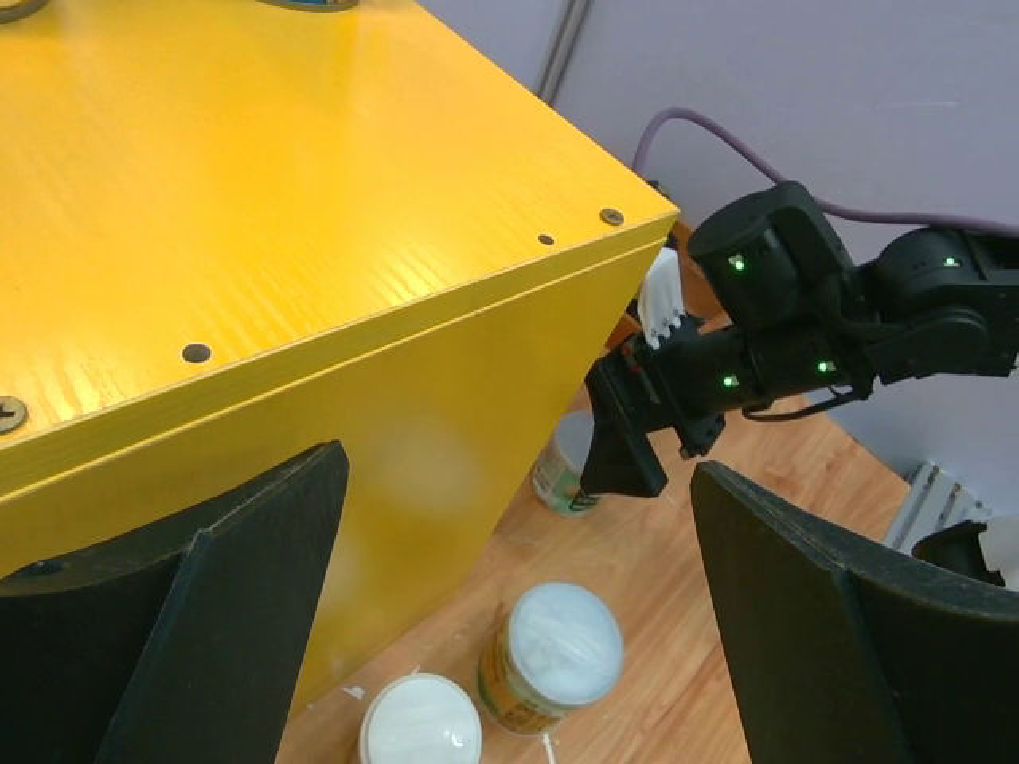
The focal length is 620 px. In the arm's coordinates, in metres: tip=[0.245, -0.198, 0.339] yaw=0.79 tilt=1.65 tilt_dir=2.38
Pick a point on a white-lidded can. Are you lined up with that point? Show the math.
White-lidded can: pixel (422, 720)
Going straight down, the gripper lands at: (378, 746)
Gap right in the picture ≈ 0.022 m
Gap up in the picture ≈ 0.015 m
Picture right, in the arm's axes = (cos(yaw), sin(yaw)) = (cos(0.79), sin(0.79)) = (0.704, 0.710)
Picture up, in the arm's axes = (-sin(yaw), cos(yaw)) = (-0.710, 0.704)
Move = gap right × picture right + gap up × picture up = 0.022 × (0.704, 0.710) + 0.015 × (-0.710, 0.704) = (0.005, 0.026) m
Target = tip + move = (0.245, -0.198) + (0.005, 0.026) = (0.250, -0.172) m
Distance to move = √(0.005² + 0.026²) = 0.026 m
Lined up (within 0.02 m)? 0.026 ≥ 0.02, so no
